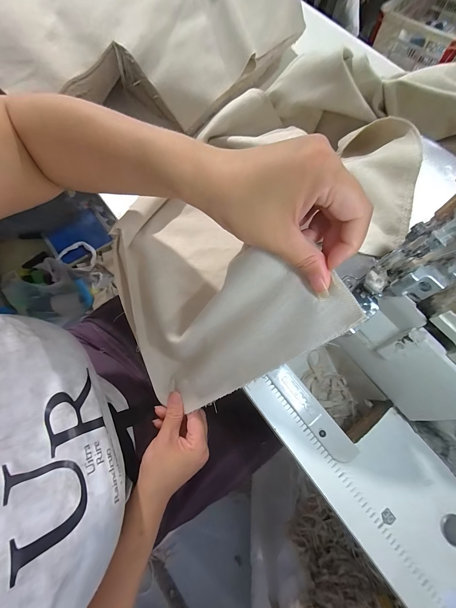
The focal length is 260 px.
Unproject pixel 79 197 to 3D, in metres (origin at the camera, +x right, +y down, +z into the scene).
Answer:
(-0.712, -0.512, 1.227)

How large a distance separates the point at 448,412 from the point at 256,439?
0.854 ft

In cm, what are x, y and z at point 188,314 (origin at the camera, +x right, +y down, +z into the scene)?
(-4.5, 1.2, 29.0)

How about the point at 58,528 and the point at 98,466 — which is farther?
the point at 98,466

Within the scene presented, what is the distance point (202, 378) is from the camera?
295 mm

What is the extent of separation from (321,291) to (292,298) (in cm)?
2.8

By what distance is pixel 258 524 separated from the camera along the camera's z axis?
2.084 ft

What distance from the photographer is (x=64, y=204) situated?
1.261m

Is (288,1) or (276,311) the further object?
(288,1)

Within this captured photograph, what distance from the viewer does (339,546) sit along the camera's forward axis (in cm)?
52.8

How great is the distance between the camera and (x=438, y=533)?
9.02 inches

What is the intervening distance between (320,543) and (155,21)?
926 mm

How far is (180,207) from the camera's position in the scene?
13.18 inches

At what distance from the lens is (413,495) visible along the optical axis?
240mm

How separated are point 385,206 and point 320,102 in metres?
0.194

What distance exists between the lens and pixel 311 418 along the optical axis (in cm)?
25.9

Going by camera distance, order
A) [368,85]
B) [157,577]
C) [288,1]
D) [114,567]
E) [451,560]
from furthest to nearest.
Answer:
1. [157,577]
2. [288,1]
3. [368,85]
4. [114,567]
5. [451,560]

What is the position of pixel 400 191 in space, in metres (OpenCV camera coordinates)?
(0.153, -0.099, 0.227)

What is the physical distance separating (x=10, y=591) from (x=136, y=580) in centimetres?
14.6

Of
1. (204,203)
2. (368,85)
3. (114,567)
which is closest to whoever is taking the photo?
(204,203)

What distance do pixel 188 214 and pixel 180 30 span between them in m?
0.227

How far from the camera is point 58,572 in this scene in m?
0.180

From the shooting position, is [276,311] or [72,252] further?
[72,252]
